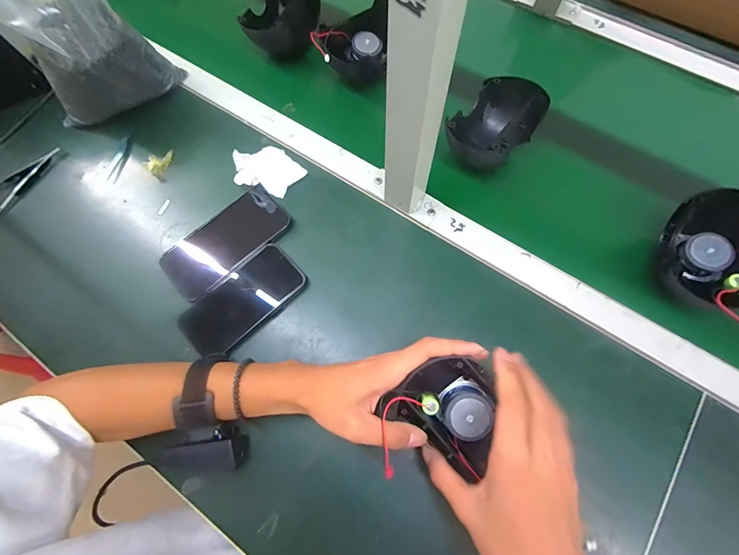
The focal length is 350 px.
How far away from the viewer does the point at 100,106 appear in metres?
0.47

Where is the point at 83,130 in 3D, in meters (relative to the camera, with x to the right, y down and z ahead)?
(-0.414, -0.212, 0.500)

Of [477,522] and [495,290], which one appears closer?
[477,522]

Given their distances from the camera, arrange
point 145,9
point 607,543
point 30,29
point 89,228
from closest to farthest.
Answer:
1. point 607,543
2. point 30,29
3. point 89,228
4. point 145,9

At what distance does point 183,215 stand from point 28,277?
0.20 meters

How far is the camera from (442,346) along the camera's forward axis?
305mm

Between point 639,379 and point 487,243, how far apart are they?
0.725ft

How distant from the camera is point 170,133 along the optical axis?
50.0 cm

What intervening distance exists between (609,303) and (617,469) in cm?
17.6

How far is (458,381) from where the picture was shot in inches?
13.65

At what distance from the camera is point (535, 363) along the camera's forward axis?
40.5 cm

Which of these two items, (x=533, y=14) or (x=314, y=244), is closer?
(x=314, y=244)

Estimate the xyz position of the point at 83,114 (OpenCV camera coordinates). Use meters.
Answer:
(-0.389, -0.222, 0.470)

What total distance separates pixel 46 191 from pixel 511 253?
0.63 m

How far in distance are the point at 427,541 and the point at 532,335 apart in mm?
243

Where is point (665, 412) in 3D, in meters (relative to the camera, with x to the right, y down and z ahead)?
(0.316, 0.144, 0.369)

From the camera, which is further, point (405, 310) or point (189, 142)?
point (189, 142)

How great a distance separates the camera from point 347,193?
46.5 cm

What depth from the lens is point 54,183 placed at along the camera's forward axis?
0.48 meters

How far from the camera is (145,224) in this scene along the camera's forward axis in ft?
1.50

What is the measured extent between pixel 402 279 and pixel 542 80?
1.918 ft

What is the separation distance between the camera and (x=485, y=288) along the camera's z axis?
1.420 feet

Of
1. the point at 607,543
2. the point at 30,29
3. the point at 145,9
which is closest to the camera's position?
the point at 607,543
